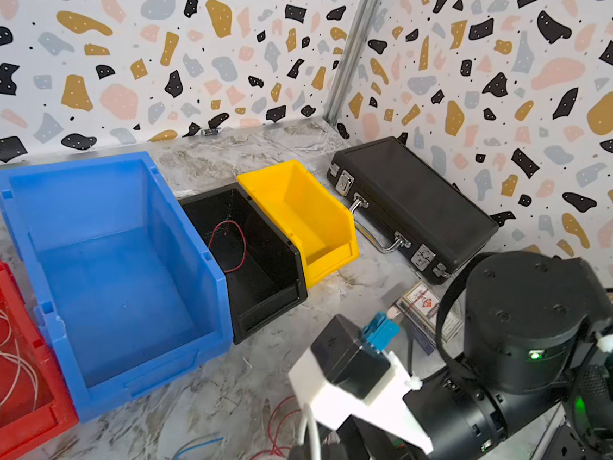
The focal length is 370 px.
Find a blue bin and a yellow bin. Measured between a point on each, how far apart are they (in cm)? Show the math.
Blue bin: at (125, 273), depth ~ 46.1 cm
Yellow bin: at (299, 205), depth ~ 60.9 cm
Difference in the image plane ~ 23.4 cm
Depth difference = 60.9 - 46.1 = 14.8 cm
Distance = sqrt(difference in the image plane**2 + depth difference**2) = sqrt(23.4**2 + 14.8**2) = 27.7 cm
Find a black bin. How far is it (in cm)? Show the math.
Location: (281, 293)
Opposite edges: (223, 186), (274, 318)
Size in pixels = sqrt((274 - 223)**2 + (318 - 186)**2) = 142 px
True size ~ 18.5 cm
Depth = focal length * true size / size in pixels = 370 * 18.5 / 142 = 48.2 cm
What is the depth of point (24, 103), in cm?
49.7
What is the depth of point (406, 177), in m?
0.706
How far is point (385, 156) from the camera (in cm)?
73.3
